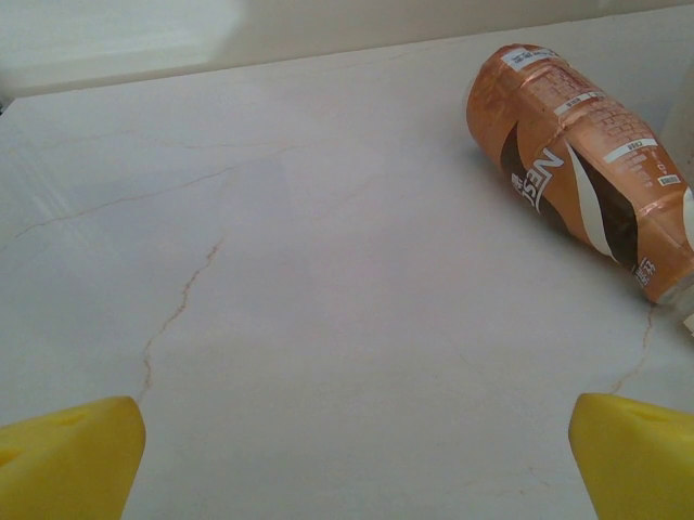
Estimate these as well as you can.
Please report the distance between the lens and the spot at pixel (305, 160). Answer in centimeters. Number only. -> 27.3
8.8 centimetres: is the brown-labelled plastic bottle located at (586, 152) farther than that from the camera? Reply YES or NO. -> YES
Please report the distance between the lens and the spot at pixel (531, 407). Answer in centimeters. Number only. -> 15.5
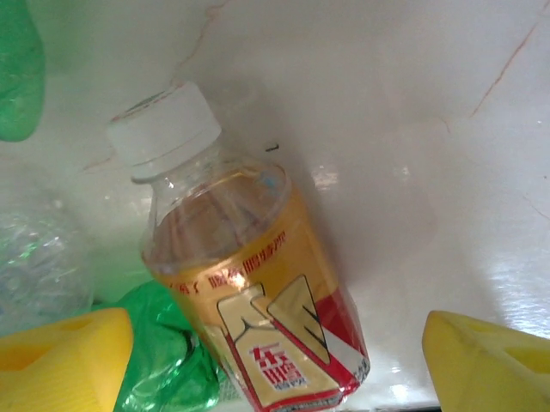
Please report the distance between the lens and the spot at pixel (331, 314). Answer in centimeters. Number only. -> 11.8
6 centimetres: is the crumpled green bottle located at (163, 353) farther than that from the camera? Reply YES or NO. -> YES
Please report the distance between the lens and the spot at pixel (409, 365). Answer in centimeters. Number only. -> 21.3
